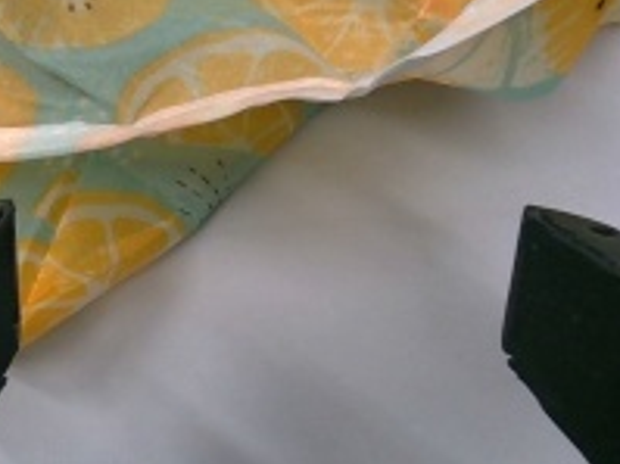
**From where the camera stands, is the point at (400, 57) or the point at (381, 160) closer? Reply in plain English.**
The nearer one is the point at (400, 57).

**Between the point at (129, 151) and the point at (381, 160), how far is it? Reply in plain English.**
The distance is about 2.4 in.

**Would you say the point at (238, 219) sits under 10 in away from the camera? Return a boolean.**
true

**depth from camera for the point at (468, 462)
Reply in plain English.**
About 5.3 in from the camera.

**What distance is the point at (147, 384) from the camera at? Reply in plain English.**
It's roughly 5.3 in from the lens.

**Camera-to-point at (129, 151) range? Reply in plain English.**
It's about 5.3 in away.

